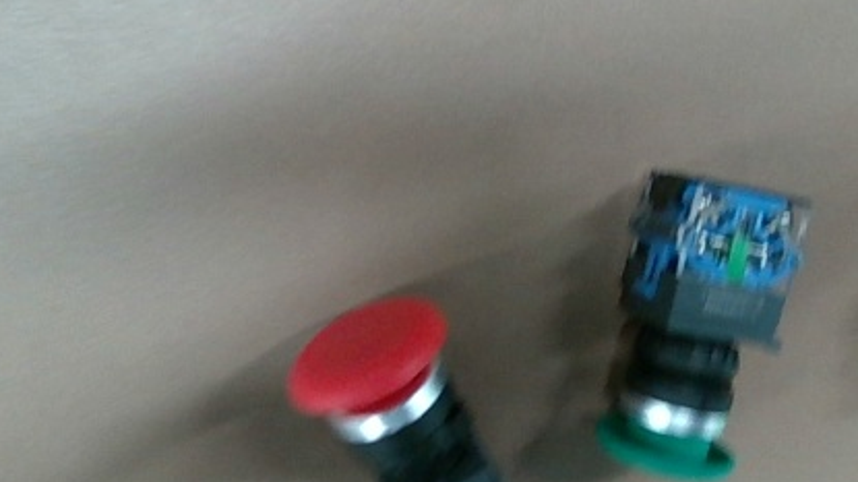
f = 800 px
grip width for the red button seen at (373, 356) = 1.5 inches
